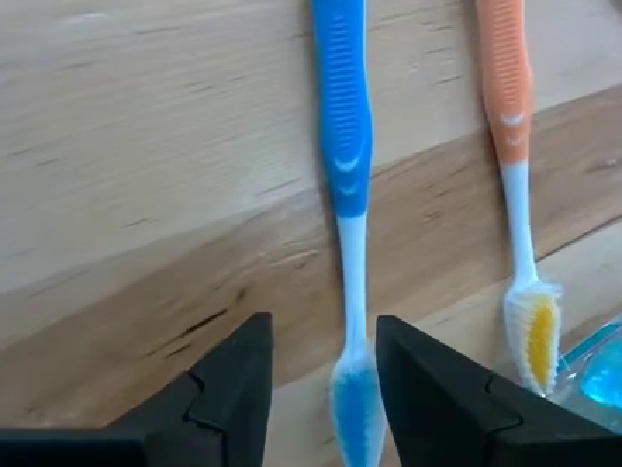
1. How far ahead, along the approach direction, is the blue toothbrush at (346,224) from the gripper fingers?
About 1 centimeter.
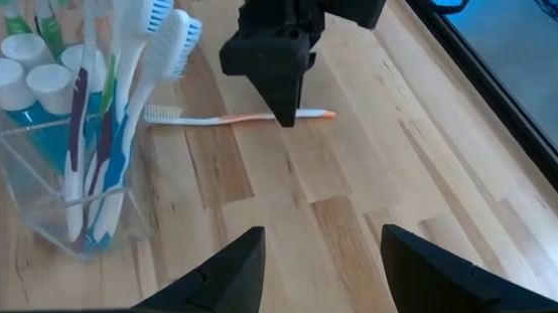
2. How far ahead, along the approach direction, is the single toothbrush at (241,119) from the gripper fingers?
About 22 centimeters.
